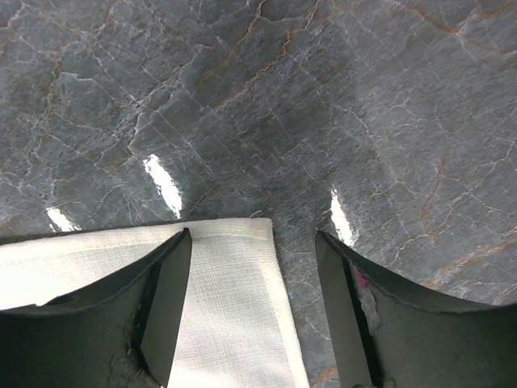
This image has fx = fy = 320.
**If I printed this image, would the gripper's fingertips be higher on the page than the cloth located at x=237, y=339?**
Yes.

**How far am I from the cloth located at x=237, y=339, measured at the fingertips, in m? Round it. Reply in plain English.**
I'd put it at 0.07 m.

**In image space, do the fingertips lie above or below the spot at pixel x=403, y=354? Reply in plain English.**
The fingertips appear above the spot at pixel x=403, y=354 in the image.

